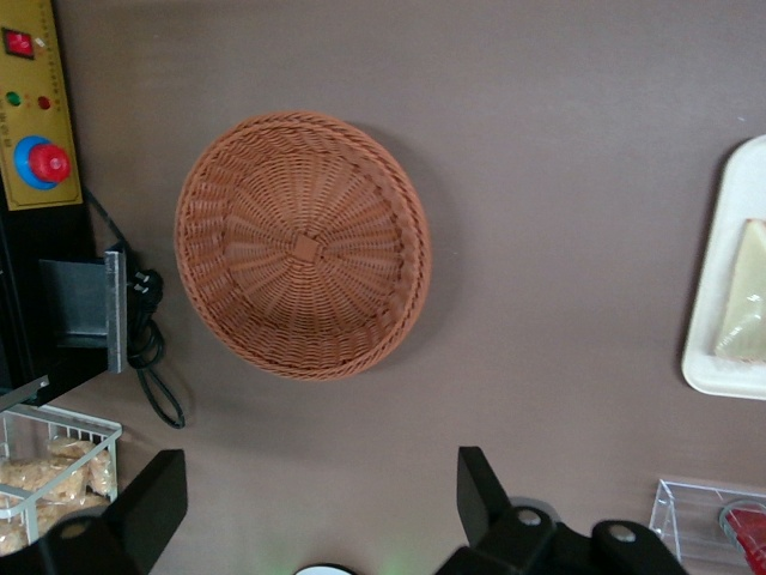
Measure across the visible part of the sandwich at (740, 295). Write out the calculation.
True size ~ 12.4 cm
Edges: (740, 243), (740, 361)
Size in the image = 361 - 243 = 118 px
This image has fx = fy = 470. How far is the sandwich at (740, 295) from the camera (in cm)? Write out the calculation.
Depth = focal length * true size / size in the image = 470 * 12.4 / 118 = 49.4 cm
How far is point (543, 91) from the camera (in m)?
0.456
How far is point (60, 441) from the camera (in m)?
0.678
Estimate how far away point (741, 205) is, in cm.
44.6
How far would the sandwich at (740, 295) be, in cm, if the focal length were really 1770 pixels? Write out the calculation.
Depth = focal length * true size / size in the image = 1770 * 12.4 / 118 = 186.0 cm
